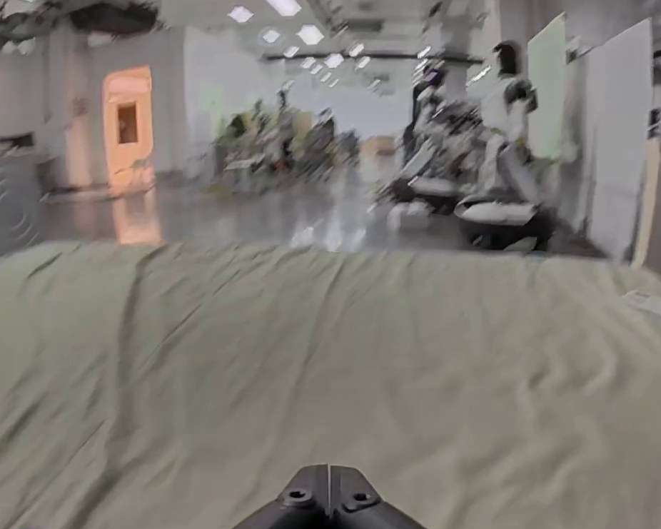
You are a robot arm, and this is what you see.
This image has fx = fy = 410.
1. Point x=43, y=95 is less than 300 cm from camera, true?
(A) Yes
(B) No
(B)
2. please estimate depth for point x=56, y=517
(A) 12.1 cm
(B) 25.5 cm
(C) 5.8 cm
(B)
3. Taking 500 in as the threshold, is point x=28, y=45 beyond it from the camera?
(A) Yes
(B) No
(B)
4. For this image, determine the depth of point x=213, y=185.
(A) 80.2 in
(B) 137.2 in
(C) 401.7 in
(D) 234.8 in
(D)
